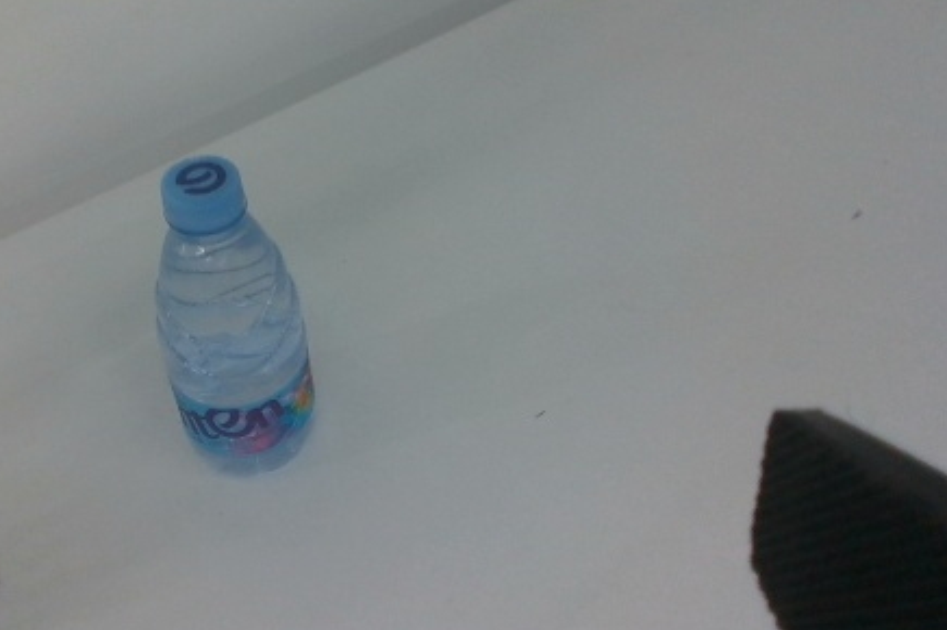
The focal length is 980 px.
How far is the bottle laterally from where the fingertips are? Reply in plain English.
For the fingers to line up with the bottle, the hand should shift 44mm to the left.
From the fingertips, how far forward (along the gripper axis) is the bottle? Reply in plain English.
The bottle lies ahead of the gripper tips, along the gripper axis, by 267mm.
